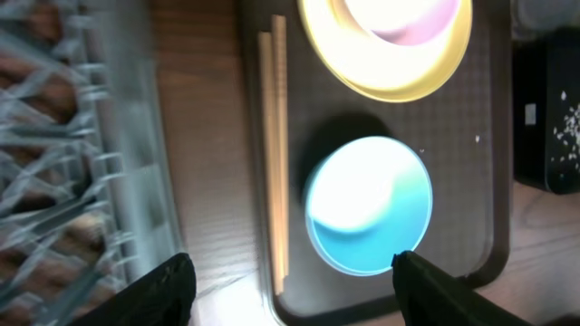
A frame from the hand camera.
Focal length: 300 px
the yellow plate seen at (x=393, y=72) vs the light blue bowl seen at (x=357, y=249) gripper proximity: the light blue bowl
